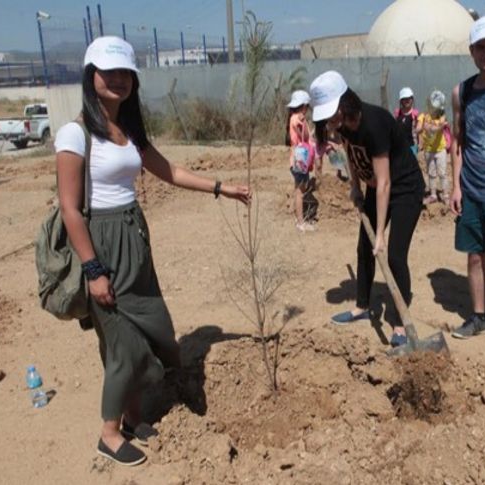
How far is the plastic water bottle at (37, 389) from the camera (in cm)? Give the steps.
Opposite edges: (30, 365), (42, 407)
True size ≈ 25.0 cm
Size in the image = √((42 - 30)² + (407 - 365)²) = 44 px
Focal length ≈ 620 px
Depth = focal length · true size / size in the image = 620 · 25.0 / 44 = 352.3 cm
